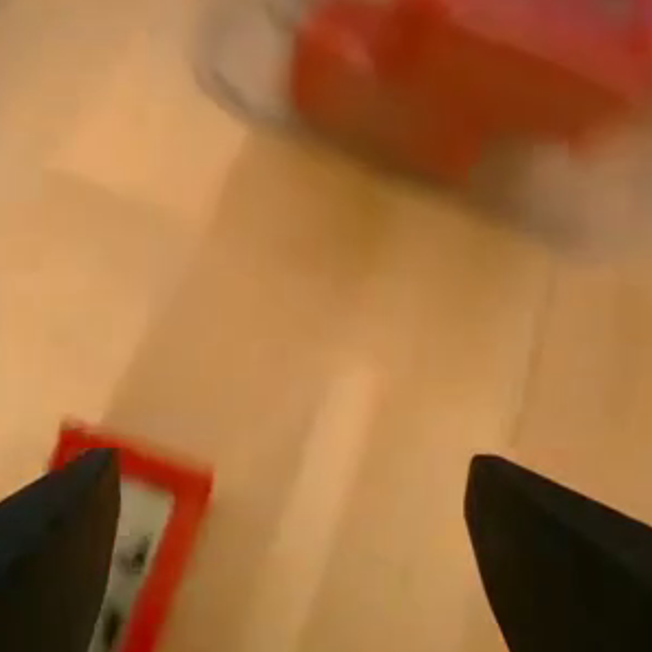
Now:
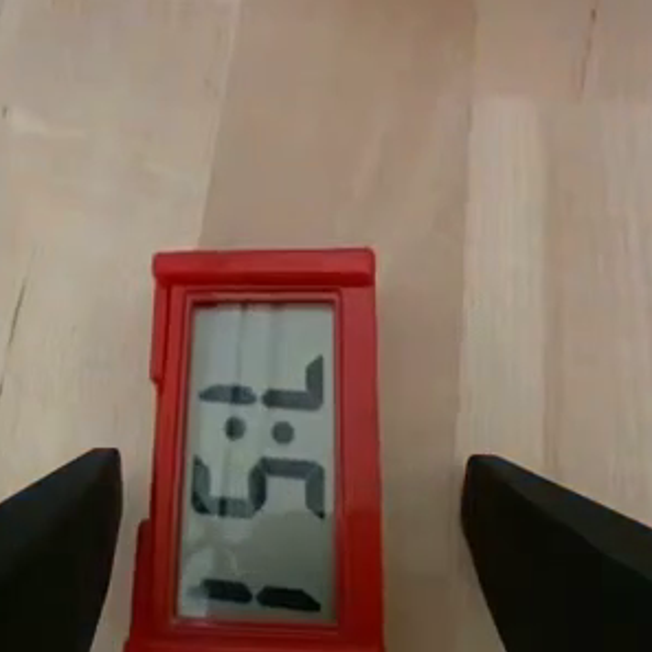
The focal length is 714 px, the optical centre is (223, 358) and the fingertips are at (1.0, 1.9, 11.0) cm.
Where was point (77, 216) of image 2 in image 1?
[21, 363]
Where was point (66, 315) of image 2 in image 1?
out of view
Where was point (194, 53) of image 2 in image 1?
[152, 263]
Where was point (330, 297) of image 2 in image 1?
[173, 492]
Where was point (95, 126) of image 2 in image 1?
[62, 293]
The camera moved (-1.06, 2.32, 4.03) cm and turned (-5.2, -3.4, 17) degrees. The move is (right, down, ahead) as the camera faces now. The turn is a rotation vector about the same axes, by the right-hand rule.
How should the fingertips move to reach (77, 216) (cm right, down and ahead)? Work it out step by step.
Same point in image 1: (21, 363)
Lens distortion: small
With the camera's turn undone = (21, 363) rotated by (5.2, 3.4, -17) degrees = (66, 351)
Shift in y = 351 − 216 = 135 px
Pixels from centre = 351 − 358 = -7 px
Depth = (focal length × move down − pixels from centre × move ahead) ÷ shift = (714 × 2.32 − (-7) × 4.03) ÷ 135 = (1656.48 − (-28.21)) ÷ 135 = 1684.69 ÷ 135 = 12.5 cm
Right of the camera = (x − centre x) × depth ÷ focal length = (77 − 223) × 12.5 ÷ 714 = -2.6 cm
Down from the camera = (y − centre y) × depth ÷ focal length = (216 − 358) × 12.5 ÷ 714 = -2.5 cm
From the fingertips = (right, down, depth) − fingertips = (-2.6, -2.5, 12.5) − (1.0, 1.9, 11.0) = (-3.6, -4.4, 1.5) cm
Between the fingers? no
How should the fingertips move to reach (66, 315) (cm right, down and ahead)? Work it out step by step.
Same point in image 1: out of view, so can't triangulate
Depth ≈ 12.2 cm
Right of the camera = (x − centre x) × depth ÷ focal length = (66 − 223) × 12.2 ÷ 714 = -2.7 cm
Down from the camera = (y − centre y) × depth ÷ focal length = (315 − 358) × 12.2 ÷ 714 = -0.7 cm
From the fingertips = (right, down, depth) − fingertips = (-2.7, -0.7, 12.2) − (1.0, 1.9, 11.0) = (-3.7, -2.6, 1.2) cm
Between the fingers? no
